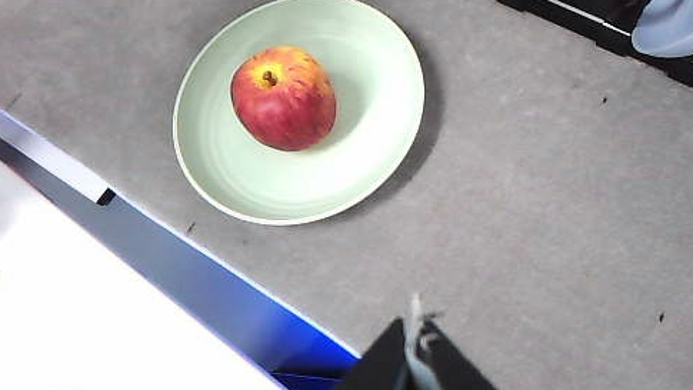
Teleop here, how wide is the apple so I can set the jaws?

approximately 3 inches

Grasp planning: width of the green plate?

approximately 8 inches

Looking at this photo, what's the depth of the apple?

approximately 18 inches

